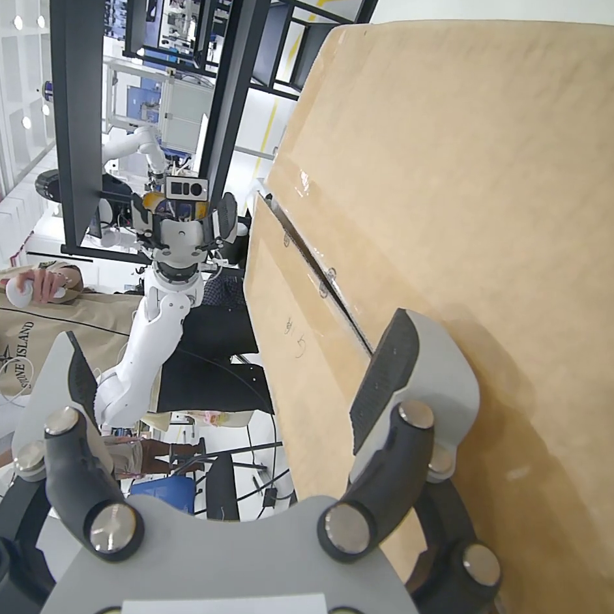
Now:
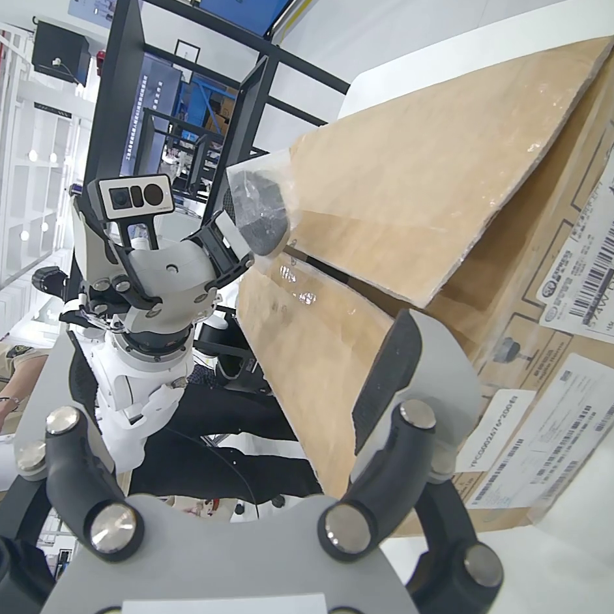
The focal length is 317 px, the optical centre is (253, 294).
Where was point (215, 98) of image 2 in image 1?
out of view
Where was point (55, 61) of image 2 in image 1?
out of view
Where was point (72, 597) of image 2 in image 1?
on the gripper
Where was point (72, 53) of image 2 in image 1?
out of view
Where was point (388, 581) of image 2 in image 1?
on the gripper
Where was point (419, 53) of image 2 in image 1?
out of view
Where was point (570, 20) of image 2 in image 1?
out of view
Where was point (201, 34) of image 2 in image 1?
out of view
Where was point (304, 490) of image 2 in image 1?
hidden
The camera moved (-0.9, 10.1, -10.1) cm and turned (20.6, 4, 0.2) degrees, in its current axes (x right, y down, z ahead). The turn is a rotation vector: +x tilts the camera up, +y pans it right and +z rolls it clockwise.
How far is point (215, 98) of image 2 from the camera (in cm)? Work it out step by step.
In image 1: out of view, so can't triangulate
Depth ≈ 303.7 cm
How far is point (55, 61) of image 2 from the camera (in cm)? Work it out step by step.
In image 1: out of view, so can't triangulate
Depth ≈ 315.4 cm
